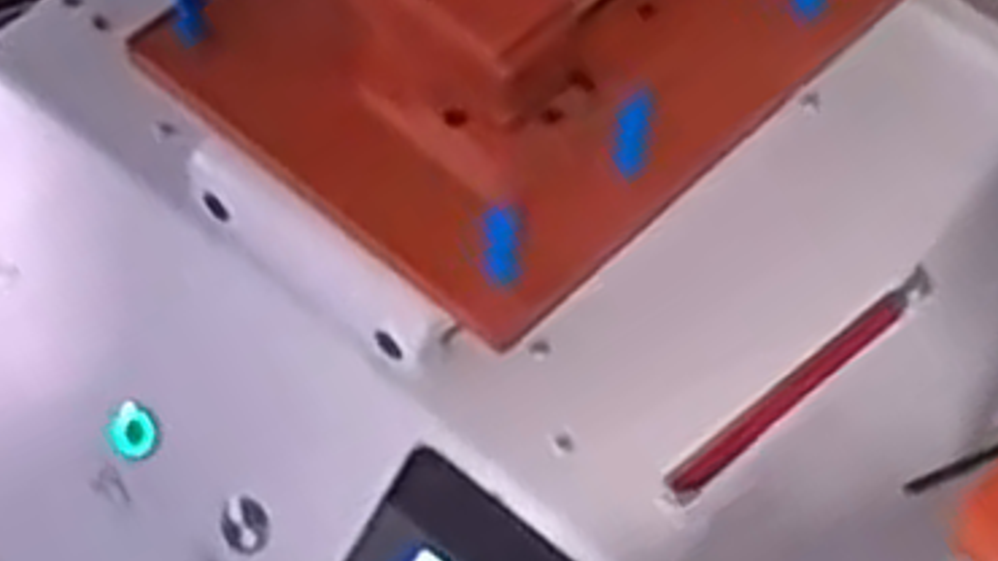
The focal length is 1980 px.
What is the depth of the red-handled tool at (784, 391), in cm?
72.4
